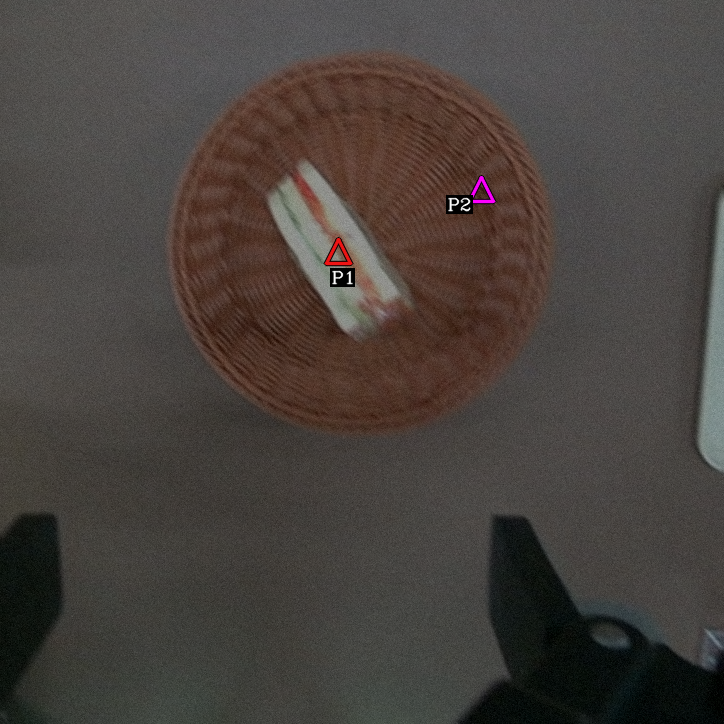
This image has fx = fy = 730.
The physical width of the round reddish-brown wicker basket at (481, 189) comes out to 29.1 cm.
